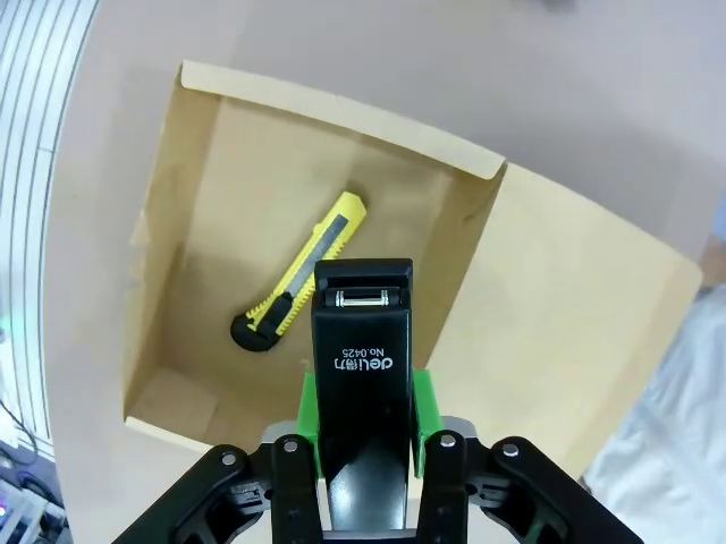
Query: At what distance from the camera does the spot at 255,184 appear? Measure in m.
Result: 0.283
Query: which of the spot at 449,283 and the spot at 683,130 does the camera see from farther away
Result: spot at 683,130
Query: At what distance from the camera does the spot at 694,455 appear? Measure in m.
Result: 0.302
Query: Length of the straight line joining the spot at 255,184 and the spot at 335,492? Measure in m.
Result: 0.227
